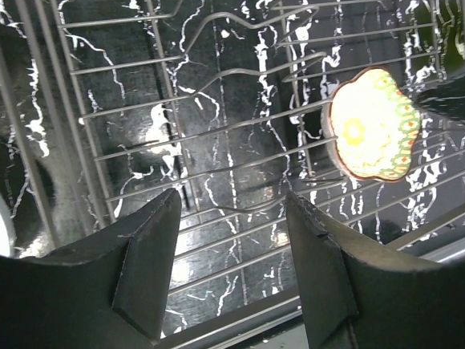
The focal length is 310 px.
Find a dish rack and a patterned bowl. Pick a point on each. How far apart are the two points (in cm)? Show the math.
Dish rack: at (450, 154), depth ≈ 39.9 cm
Patterned bowl: at (374, 120), depth ≈ 29.2 cm
Offset across the image ≈ 14.9 cm
Depth offset = 39.9 − 29.2 = 10.7 cm
Total distance = √(offset across the image² + depth offset²) = √(14.9² + 10.7²) = 18.3 cm
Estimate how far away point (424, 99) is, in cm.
24.7
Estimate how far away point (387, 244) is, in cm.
36.8
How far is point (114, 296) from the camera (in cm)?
7.0
